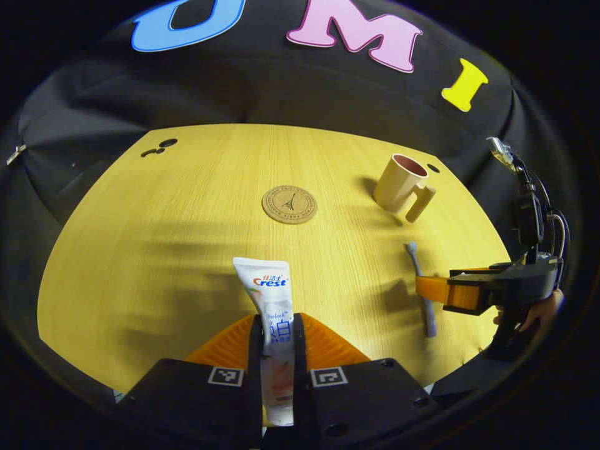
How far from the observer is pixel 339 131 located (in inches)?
22.53

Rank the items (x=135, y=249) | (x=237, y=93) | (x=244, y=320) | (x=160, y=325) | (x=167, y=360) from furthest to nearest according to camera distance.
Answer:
(x=237, y=93) → (x=135, y=249) → (x=160, y=325) → (x=244, y=320) → (x=167, y=360)

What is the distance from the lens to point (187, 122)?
1.569ft

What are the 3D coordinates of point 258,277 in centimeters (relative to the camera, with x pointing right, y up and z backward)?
(-2.7, -4.0, -12.8)

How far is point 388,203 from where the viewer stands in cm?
36.2

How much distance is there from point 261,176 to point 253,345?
34.1 cm

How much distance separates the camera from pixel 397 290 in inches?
9.98

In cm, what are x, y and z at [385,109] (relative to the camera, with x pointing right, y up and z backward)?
(27.3, 39.6, -47.4)

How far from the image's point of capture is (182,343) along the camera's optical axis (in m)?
0.157

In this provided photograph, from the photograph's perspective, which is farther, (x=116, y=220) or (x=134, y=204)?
(x=134, y=204)

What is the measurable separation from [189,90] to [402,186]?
1.940 ft

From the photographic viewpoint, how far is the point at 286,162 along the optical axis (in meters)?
0.419

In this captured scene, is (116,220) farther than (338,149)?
No

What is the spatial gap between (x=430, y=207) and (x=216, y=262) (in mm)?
484

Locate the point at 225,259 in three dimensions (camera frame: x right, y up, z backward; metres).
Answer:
(-0.097, -0.051, -0.243)

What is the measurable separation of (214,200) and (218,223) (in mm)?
57

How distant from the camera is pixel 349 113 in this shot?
19.64 inches

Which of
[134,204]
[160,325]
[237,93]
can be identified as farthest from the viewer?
[237,93]

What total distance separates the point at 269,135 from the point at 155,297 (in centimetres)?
51.0

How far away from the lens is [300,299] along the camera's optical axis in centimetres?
22.7

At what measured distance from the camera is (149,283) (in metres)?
0.193

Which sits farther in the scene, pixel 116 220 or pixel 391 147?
pixel 391 147

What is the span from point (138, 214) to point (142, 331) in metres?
0.219
